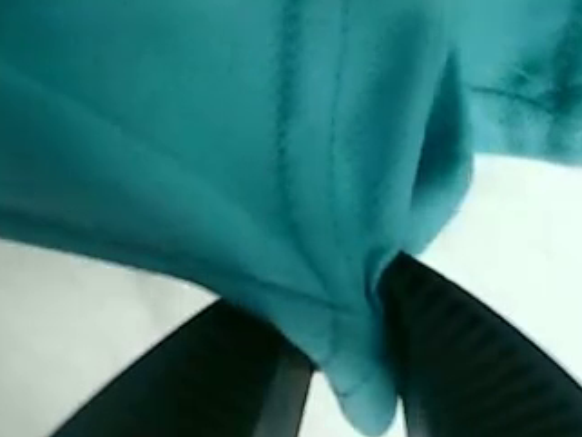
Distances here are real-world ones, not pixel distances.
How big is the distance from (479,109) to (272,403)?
0.057m

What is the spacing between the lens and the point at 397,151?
12.9 cm

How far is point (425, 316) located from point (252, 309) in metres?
0.025

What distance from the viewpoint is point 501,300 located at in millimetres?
159

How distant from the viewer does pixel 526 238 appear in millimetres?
149

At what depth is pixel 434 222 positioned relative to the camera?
0.145 meters

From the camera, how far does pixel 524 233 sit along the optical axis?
14.8 centimetres

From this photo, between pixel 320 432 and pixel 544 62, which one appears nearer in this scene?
pixel 544 62

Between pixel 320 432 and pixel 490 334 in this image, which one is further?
pixel 320 432

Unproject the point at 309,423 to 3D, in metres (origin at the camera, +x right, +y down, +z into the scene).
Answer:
(0.004, 0.047, 0.193)

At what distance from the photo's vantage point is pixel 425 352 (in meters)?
0.109

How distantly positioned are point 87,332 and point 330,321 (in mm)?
82

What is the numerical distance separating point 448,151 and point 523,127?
1.3cm

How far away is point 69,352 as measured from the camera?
0.637 ft

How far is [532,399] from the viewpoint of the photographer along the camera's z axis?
0.315 feet

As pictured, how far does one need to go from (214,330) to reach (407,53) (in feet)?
0.162

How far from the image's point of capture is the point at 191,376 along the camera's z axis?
0.105 meters

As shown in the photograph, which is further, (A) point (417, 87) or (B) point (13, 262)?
(B) point (13, 262)

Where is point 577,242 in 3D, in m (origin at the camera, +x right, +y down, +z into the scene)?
(0.053, 0.005, 0.147)

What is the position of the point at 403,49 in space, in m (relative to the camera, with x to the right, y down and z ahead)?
(0.017, -0.026, 0.122)
